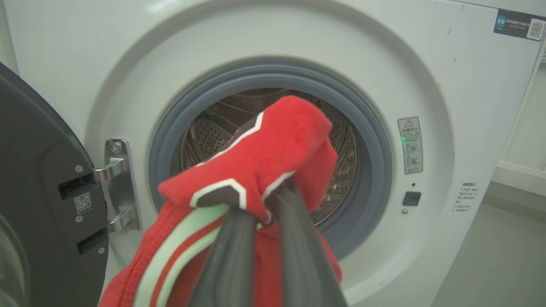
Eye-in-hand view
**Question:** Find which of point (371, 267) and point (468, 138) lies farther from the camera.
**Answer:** point (371, 267)

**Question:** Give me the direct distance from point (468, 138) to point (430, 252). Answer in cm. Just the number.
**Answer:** 18.4

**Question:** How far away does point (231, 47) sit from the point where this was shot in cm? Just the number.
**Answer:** 23.8

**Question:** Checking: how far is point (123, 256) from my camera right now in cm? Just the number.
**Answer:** 31.9

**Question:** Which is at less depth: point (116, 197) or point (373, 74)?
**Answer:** point (373, 74)

